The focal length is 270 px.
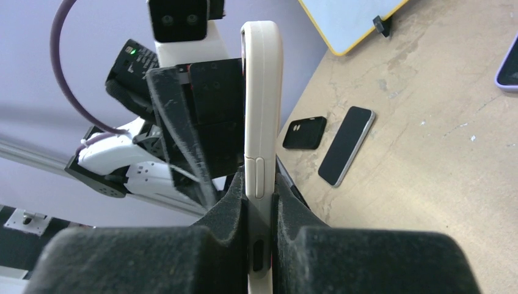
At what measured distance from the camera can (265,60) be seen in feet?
0.290

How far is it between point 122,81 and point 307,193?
39.0cm

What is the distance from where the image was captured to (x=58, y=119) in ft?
2.199

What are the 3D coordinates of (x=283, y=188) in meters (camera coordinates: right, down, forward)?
(0.008, 0.016, 0.116)

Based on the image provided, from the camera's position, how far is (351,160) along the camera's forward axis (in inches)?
17.82

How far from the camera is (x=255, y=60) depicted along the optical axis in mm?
88

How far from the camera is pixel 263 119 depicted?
9.6cm

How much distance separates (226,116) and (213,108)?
1.2cm

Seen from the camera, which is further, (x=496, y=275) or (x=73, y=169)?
(x=73, y=169)

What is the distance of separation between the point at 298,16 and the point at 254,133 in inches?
26.84

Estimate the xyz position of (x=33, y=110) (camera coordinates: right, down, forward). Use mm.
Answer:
(-572, -103, 650)

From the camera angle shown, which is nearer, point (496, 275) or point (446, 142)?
point (496, 275)

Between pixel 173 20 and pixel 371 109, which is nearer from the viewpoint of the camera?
pixel 173 20

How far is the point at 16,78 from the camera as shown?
61.3 centimetres

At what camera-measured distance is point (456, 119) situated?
12.50 inches

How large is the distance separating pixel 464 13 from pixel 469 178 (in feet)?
0.796

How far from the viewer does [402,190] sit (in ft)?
1.141
